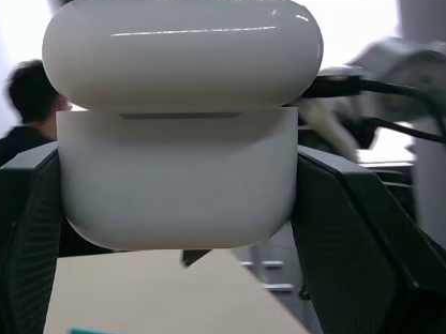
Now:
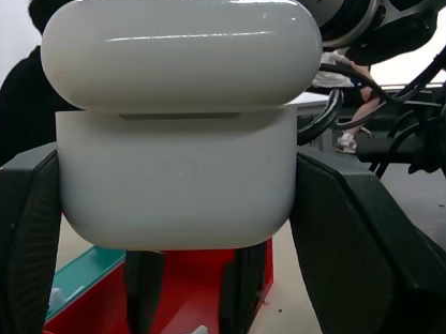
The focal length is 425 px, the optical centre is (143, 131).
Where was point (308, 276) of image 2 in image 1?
on the gripper
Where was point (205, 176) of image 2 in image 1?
moved
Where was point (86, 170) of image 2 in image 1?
moved
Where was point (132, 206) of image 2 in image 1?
moved
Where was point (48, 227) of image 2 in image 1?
on the gripper
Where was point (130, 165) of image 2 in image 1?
moved
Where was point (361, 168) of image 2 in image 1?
on the gripper
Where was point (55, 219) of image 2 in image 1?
on the gripper
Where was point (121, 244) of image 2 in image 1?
on the gripper
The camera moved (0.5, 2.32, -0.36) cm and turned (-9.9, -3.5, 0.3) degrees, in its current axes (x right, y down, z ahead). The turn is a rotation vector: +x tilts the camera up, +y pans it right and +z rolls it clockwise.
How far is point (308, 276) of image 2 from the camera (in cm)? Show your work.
In image 1: it moves with the camera, so can't triangulate
Estimated depth ≈ 8.5 cm
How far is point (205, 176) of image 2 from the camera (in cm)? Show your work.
In image 1: it moved, so can't triangulate
Estimated depth ≈ 8.4 cm
